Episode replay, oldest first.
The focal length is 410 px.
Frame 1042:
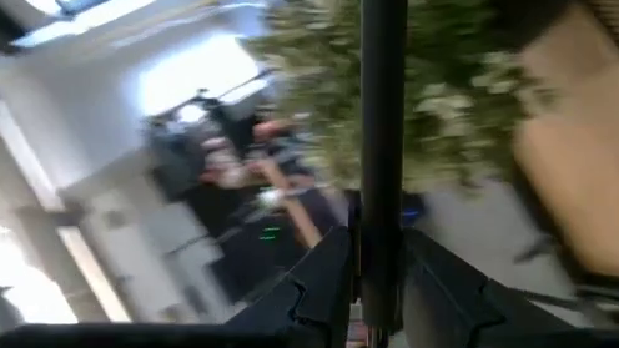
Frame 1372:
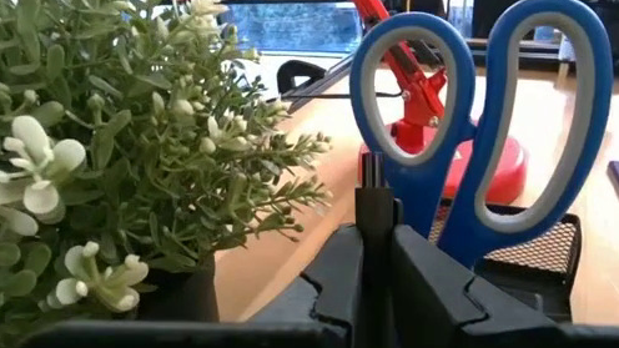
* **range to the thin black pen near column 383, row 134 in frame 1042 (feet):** 0.3
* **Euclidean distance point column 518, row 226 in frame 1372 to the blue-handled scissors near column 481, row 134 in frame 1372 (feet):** 0.1
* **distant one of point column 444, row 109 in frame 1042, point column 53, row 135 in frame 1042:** point column 53, row 135 in frame 1042
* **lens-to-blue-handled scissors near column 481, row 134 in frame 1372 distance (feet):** 0.4
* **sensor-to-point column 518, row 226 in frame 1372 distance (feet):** 0.4
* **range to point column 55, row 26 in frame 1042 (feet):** 12.0
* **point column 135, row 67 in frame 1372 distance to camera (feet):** 0.4
